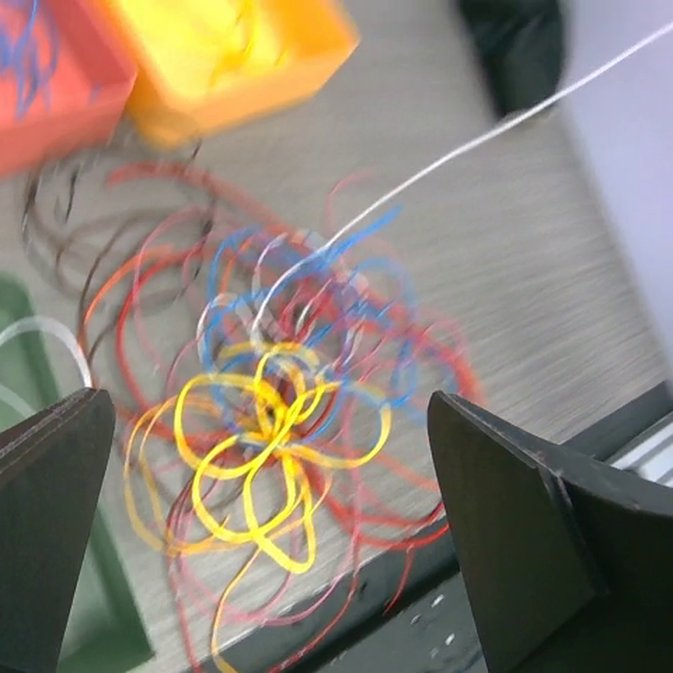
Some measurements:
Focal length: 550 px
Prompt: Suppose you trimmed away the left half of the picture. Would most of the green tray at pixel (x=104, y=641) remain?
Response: no

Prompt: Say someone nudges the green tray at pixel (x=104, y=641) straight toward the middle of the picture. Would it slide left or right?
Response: right

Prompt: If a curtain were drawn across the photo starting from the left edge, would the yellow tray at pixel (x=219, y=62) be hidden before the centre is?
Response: yes

